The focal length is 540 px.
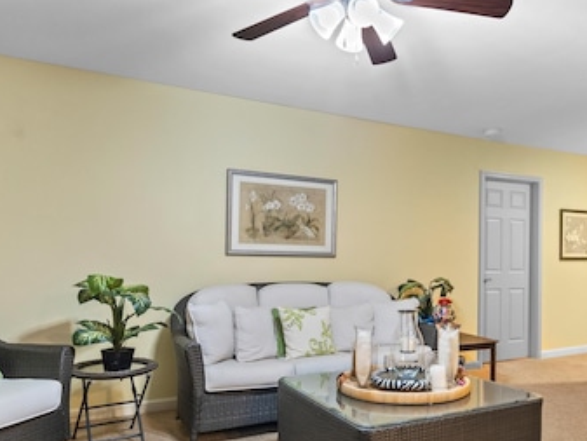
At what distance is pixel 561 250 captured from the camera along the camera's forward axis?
5.82m

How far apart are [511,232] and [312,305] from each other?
2.75 meters

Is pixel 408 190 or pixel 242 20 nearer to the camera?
pixel 242 20

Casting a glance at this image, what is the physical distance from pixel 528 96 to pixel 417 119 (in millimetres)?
1066

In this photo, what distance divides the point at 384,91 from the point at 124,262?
2.23m

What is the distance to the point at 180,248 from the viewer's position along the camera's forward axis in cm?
420

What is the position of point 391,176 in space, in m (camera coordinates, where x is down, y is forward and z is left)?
(-0.40, 4.95, -0.91)

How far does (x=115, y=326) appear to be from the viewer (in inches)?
135

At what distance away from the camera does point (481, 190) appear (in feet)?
17.7

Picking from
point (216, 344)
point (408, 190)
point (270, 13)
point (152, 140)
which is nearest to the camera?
point (270, 13)

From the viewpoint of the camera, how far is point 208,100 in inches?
171

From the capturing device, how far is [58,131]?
393 cm

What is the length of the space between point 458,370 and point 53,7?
8.99 ft

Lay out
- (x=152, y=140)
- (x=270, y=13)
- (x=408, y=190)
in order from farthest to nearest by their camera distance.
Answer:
(x=408, y=190) > (x=152, y=140) > (x=270, y=13)

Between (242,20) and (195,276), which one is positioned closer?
(242,20)

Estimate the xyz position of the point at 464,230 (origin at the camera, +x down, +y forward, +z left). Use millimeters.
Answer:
(102, 5270, -1723)

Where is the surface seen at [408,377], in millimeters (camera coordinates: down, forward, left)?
(758, 2528, -557)

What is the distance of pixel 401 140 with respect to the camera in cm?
504

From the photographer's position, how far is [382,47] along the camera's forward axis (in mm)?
2542

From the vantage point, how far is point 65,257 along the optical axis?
3885 mm

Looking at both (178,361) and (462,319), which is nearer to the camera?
(178,361)

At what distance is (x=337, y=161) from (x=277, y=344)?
1.76 meters

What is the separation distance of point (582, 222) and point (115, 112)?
5.01 meters
